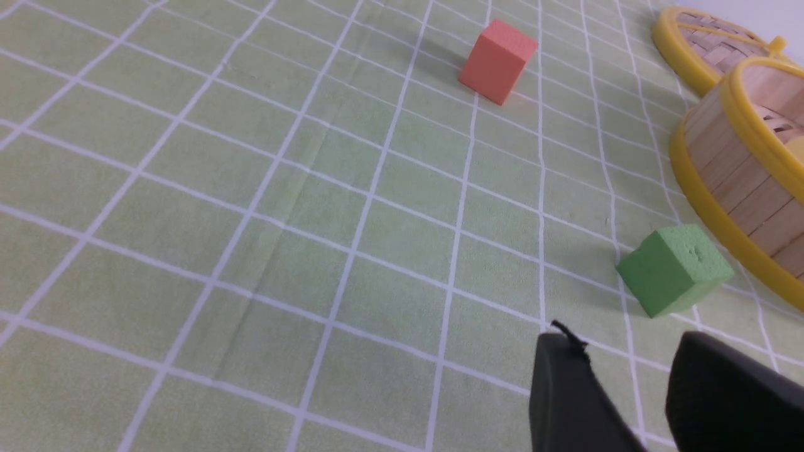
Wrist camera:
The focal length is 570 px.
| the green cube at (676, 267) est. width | 5.0 centimeters. |
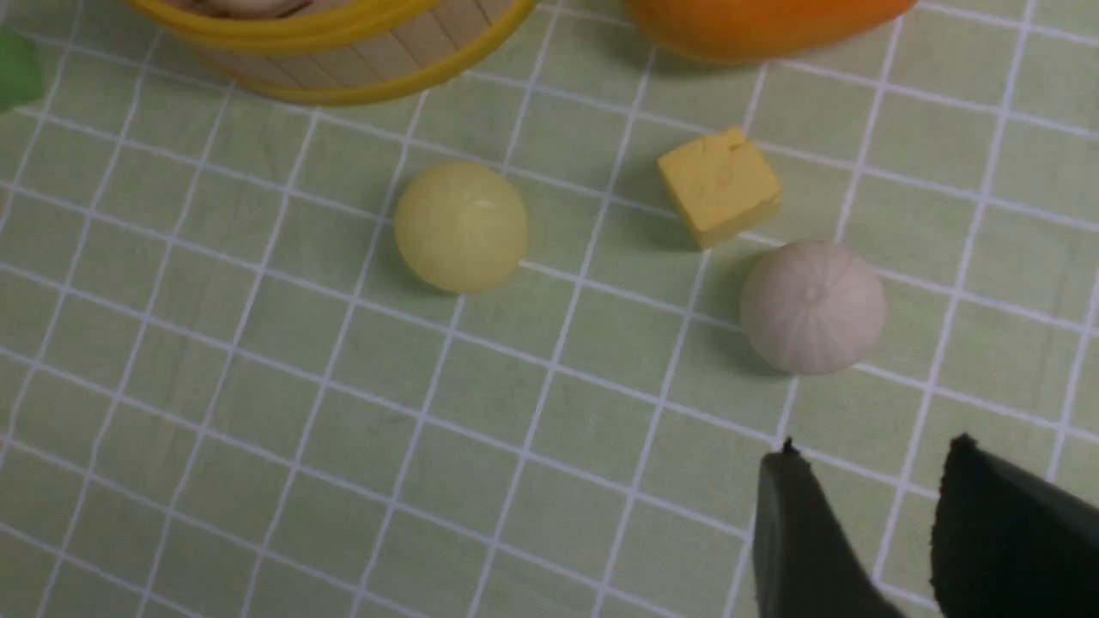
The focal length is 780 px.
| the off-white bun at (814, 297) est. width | 5.1 centimeters. |
